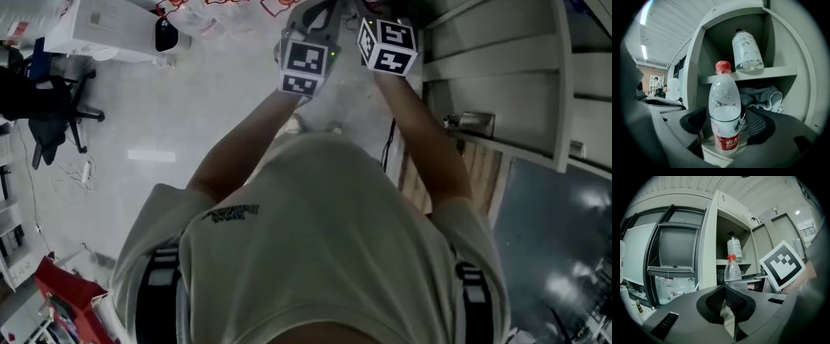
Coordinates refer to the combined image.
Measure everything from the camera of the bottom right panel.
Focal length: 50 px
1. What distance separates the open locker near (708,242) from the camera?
It's about 0.112 meters away.
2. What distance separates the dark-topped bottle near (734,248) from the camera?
It's about 0.225 meters away.
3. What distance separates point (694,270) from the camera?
It's about 0.644 meters away.
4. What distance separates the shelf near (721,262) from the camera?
It's about 0.185 meters away.
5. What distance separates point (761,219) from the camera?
It's about 2.975 meters away.
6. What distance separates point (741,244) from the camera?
It's about 0.374 meters away.
